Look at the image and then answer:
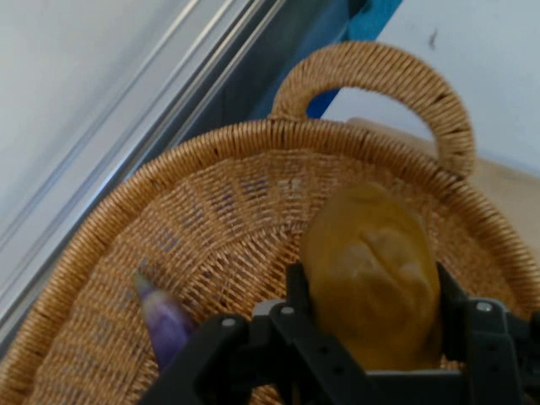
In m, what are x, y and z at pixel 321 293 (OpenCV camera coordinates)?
(0.015, 0.027, 0.151)

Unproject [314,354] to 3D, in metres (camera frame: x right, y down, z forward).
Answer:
(0.009, 0.032, 0.108)

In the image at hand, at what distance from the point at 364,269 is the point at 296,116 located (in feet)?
0.53

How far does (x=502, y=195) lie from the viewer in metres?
0.34

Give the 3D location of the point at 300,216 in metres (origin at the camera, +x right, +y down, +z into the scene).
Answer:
(0.020, 0.010, 0.332)

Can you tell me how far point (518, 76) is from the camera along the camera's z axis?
379mm

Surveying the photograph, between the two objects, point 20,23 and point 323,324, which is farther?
point 20,23

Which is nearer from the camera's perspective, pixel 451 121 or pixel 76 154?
pixel 451 121

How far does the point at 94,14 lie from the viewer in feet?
1.44

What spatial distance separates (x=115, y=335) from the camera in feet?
1.03

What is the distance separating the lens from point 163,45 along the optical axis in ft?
1.53

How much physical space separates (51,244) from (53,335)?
0.11 metres

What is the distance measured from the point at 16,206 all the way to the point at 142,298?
0.562ft

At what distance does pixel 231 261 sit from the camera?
1.101 feet

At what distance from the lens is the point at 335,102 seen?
0.40 metres

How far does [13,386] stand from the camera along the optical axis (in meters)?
0.28

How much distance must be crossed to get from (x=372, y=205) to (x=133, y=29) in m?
0.37

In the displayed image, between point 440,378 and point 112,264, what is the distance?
24.0 cm

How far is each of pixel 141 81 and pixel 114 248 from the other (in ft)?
0.65

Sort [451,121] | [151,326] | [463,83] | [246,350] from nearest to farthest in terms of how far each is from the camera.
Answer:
[246,350], [451,121], [151,326], [463,83]

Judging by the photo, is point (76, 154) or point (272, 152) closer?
point (272, 152)

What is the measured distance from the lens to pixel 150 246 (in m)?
0.32

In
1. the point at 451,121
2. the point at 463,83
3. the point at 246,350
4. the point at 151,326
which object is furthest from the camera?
the point at 463,83
